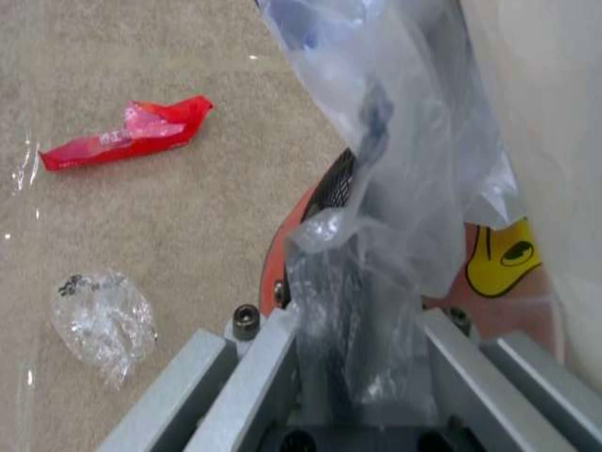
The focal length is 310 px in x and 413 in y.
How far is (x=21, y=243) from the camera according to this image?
1.276 feet

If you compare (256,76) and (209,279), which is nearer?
(209,279)

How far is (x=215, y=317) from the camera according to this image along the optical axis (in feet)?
1.395

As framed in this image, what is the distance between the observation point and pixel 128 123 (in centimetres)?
45.2

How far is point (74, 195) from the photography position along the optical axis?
0.426m

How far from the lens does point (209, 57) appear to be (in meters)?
0.574

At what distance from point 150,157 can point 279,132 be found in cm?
21.8

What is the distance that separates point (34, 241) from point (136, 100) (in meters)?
0.214

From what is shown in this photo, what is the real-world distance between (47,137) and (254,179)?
302 mm

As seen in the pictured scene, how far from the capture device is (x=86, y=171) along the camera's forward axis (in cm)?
44.2

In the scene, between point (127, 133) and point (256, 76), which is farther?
point (256, 76)

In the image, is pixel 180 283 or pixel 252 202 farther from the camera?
pixel 252 202

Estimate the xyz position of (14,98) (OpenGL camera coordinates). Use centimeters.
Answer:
(-42.0, 14.1, -44.8)

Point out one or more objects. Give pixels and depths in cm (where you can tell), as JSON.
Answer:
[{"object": "crumpled clear film", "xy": [104, 320]}, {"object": "trash bin", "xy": [295, 239]}, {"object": "red wrapper", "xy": [125, 133], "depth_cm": 45.7}]

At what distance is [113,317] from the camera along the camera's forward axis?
36.1 cm

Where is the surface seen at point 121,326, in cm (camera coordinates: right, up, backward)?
(-21.4, -8.9, -36.4)

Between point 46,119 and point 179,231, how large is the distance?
235 mm

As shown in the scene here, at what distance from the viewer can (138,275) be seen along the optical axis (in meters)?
0.415
